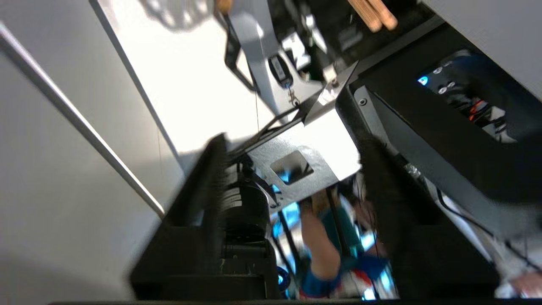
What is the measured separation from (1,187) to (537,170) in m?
0.478

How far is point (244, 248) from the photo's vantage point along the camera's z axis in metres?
0.377

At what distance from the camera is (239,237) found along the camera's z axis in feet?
1.296

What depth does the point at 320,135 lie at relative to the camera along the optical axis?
1.298ft

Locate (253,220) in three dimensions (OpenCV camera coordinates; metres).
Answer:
(-0.025, 0.093, 0.404)

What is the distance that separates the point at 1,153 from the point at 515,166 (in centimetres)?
47.9

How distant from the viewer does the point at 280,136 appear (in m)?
0.400

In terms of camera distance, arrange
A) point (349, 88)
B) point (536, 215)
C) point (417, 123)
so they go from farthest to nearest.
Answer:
point (349, 88) → point (417, 123) → point (536, 215)

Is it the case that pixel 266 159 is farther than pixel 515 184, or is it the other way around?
pixel 266 159

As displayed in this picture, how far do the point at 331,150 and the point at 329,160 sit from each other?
20mm

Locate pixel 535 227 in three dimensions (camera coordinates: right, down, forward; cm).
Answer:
(19.2, 5.0, 19.5)

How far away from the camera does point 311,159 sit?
422mm

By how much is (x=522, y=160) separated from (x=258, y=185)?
32.6 centimetres

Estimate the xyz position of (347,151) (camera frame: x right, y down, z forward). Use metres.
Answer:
(0.116, -0.010, 0.414)

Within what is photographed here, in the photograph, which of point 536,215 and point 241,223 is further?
point 241,223

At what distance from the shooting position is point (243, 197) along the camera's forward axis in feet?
1.386

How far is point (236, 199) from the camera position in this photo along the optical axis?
419mm

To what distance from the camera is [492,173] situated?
209 mm

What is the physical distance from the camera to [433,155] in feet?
0.837

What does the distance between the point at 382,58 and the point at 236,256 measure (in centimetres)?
33.2

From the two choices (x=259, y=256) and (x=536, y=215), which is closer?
(x=536, y=215)

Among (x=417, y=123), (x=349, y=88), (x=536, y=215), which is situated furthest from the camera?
(x=349, y=88)

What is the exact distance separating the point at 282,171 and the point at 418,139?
0.710 ft
